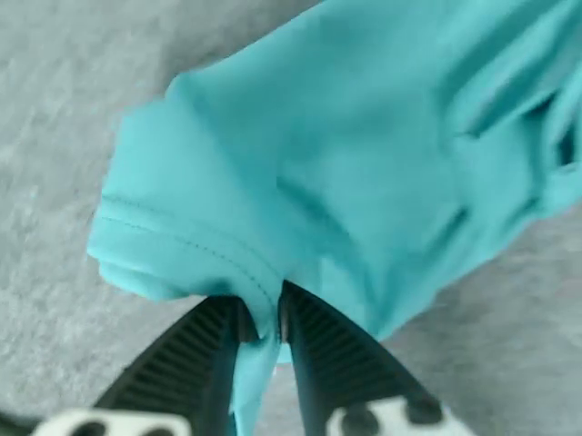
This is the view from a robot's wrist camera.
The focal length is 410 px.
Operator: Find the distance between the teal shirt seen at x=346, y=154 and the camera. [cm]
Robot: It's about 17.6 cm away.
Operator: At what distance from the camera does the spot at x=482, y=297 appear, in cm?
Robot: Somewhere near 20.0 cm.
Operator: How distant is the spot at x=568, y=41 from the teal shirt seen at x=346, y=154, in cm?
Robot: Roughly 9.7 cm.
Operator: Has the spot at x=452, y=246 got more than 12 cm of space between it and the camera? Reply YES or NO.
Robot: YES
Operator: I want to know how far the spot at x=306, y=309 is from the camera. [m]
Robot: I'd say 0.118 m.
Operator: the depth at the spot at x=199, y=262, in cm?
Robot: Maybe 12.5 cm.
